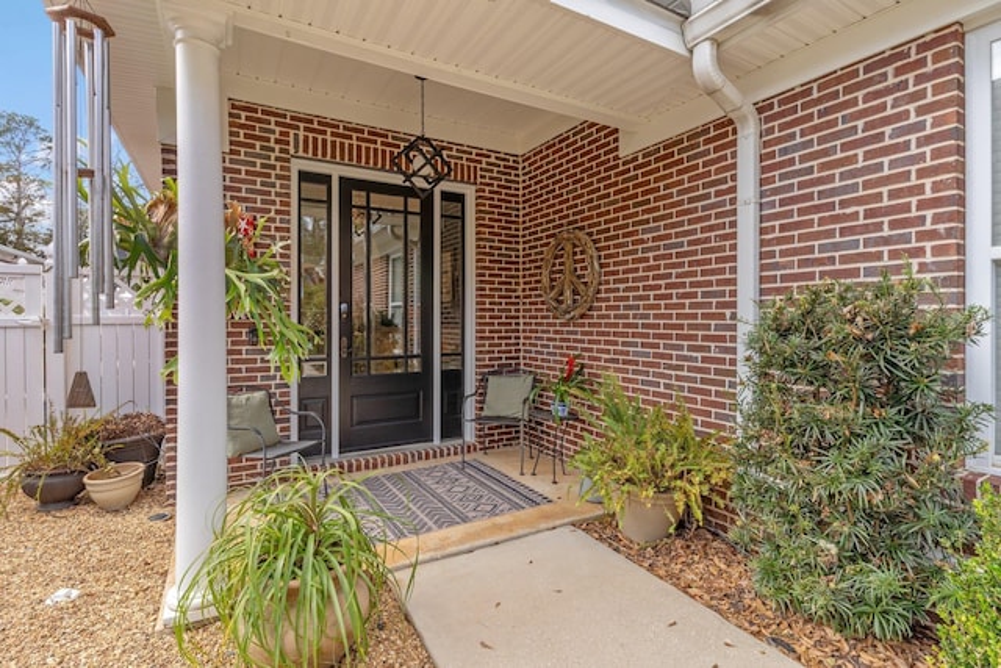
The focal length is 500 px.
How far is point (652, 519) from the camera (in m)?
2.81
